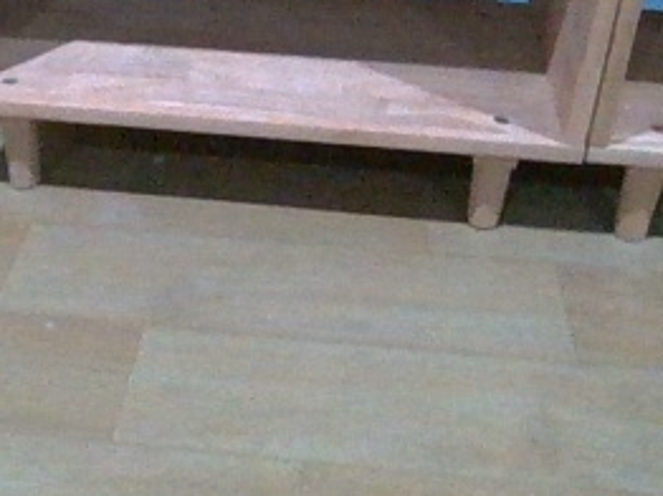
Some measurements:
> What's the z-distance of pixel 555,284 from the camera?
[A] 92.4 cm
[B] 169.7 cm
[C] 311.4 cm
A
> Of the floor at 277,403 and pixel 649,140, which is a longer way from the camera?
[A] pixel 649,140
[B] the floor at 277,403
A
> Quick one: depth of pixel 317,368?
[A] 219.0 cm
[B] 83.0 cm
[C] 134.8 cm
B
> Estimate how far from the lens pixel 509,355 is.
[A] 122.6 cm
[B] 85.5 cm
B
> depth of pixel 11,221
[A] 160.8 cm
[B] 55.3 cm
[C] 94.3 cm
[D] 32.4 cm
C
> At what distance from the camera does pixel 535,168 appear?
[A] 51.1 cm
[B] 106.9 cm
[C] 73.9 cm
B
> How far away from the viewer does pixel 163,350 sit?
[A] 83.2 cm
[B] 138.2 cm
A
